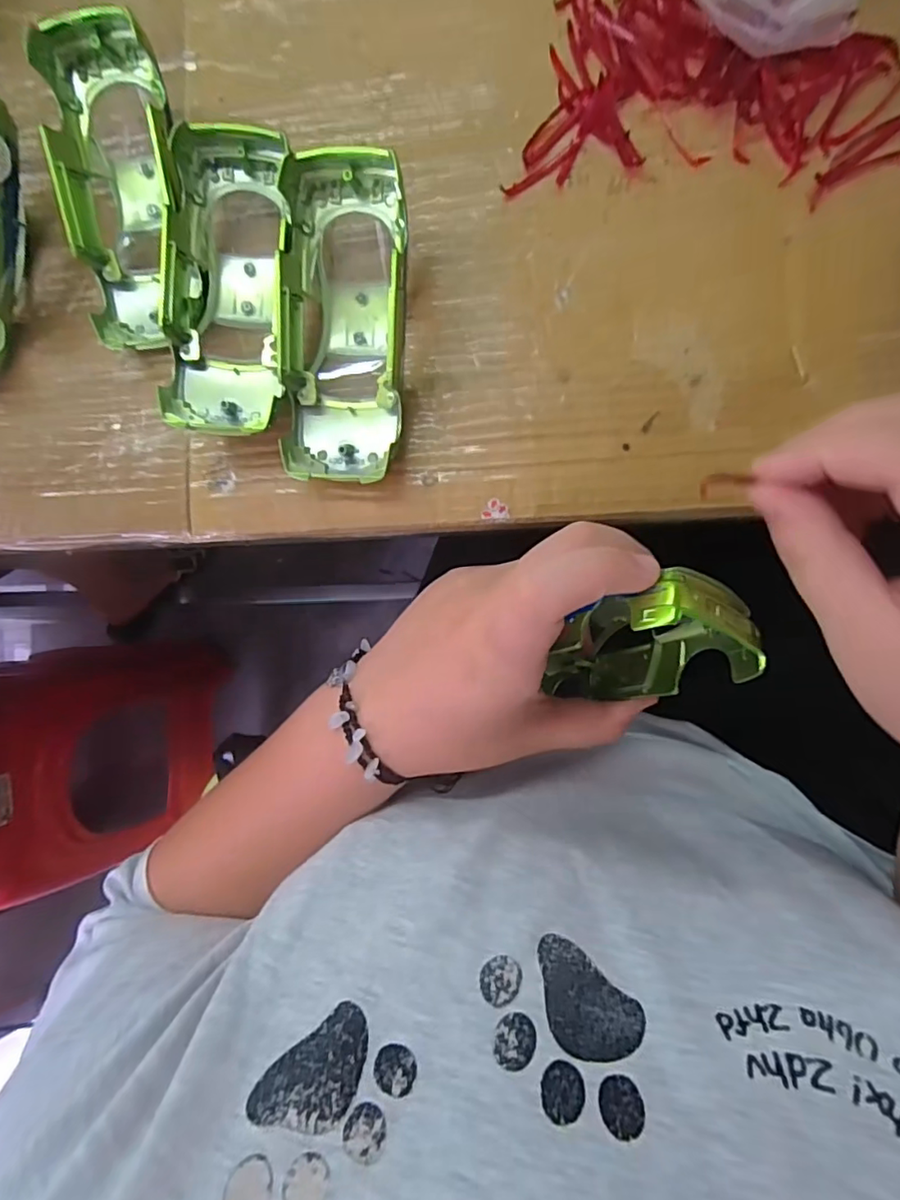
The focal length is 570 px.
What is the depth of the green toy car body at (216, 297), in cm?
25.9
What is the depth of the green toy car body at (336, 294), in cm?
25.4
